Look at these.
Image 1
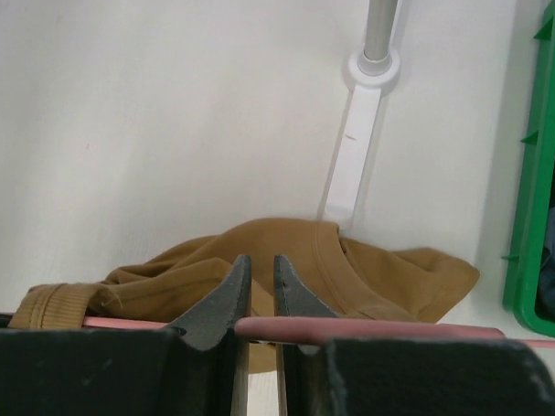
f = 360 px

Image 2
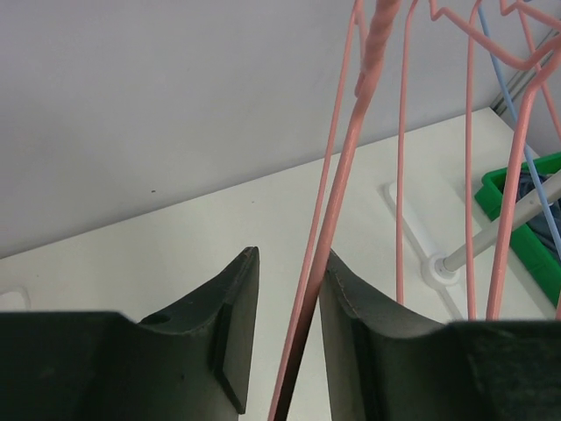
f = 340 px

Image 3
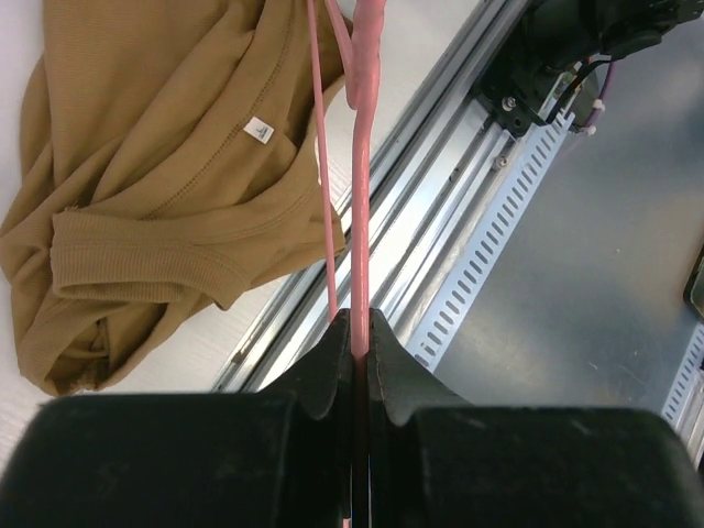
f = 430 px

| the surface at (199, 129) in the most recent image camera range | 25.3 cm. |
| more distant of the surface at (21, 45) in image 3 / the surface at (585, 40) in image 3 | The surface at (585, 40) in image 3. |
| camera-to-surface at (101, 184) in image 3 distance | 24.1 cm. |
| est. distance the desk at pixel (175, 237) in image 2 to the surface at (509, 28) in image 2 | 72.0 cm. |
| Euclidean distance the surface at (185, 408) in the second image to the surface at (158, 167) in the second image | 51.5 cm. |
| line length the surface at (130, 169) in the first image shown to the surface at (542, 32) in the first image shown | 48.0 cm. |
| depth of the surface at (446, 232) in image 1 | 36.2 cm. |
